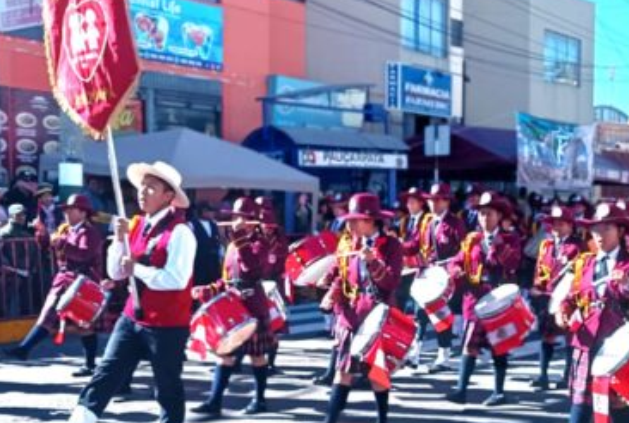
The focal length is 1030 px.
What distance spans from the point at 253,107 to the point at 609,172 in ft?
35.7

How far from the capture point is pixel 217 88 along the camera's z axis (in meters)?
24.1

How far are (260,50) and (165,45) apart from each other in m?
3.24

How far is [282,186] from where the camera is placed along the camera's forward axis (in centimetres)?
1854

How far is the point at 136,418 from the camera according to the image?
28.2ft

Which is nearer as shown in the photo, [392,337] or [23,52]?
[392,337]

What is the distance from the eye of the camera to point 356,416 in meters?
8.73

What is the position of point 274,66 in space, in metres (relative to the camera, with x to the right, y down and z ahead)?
(-0.98, -3.62, 26.48)

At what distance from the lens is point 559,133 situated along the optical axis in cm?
2468

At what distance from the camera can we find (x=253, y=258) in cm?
905

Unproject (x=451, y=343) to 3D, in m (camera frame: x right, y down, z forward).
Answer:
(1.65, 1.59, 12.35)

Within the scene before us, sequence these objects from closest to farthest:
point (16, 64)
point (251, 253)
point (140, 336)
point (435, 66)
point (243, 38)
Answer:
point (140, 336)
point (251, 253)
point (16, 64)
point (243, 38)
point (435, 66)

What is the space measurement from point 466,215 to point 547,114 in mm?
21856

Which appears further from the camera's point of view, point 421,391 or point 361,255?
point 421,391

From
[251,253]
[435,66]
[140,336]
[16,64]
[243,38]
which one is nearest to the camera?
[140,336]

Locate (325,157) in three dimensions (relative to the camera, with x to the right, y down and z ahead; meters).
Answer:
(0.26, -1.19, 23.21)

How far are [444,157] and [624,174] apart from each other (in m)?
6.84

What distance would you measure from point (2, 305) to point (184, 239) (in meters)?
7.77

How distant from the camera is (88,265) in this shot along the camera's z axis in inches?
413

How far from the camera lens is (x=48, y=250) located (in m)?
13.8

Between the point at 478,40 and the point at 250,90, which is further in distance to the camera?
the point at 478,40

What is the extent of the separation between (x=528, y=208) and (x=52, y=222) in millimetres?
11617

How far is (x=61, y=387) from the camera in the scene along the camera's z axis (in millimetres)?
10010
